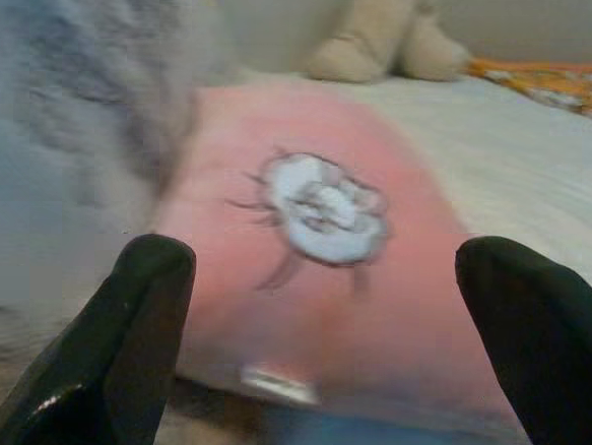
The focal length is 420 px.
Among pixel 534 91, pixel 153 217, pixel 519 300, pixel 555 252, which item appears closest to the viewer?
pixel 519 300

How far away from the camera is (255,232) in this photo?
0.210m

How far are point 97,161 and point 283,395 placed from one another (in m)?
0.140

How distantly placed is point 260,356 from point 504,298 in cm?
12.8

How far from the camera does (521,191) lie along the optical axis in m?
0.557

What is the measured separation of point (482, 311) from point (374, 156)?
0.212 metres

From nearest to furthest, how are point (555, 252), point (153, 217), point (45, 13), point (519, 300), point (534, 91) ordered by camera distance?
point (519, 300), point (45, 13), point (153, 217), point (555, 252), point (534, 91)

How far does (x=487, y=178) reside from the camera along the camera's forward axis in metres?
0.587

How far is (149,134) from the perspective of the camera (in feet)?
0.842

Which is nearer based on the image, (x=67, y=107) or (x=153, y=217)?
(x=67, y=107)

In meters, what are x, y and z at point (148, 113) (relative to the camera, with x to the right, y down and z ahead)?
(-0.093, -0.069, 0.260)

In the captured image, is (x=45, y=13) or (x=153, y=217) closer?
(x=45, y=13)

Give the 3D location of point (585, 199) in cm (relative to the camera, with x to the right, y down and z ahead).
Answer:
(38.4, -3.0, 54.8)

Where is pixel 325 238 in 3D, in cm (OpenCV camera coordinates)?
(1.5, 0.8, 21.6)

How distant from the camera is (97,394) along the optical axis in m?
0.057

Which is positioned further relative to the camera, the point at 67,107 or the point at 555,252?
the point at 555,252

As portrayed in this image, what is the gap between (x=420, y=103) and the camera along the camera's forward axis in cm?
90.5

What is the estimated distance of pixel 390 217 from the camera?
24.3 cm

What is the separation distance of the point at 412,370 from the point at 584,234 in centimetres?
39.2

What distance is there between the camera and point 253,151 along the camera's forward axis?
0.864 ft

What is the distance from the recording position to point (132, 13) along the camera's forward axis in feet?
0.860

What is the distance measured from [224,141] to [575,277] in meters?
0.231

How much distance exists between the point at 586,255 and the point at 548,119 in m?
0.546
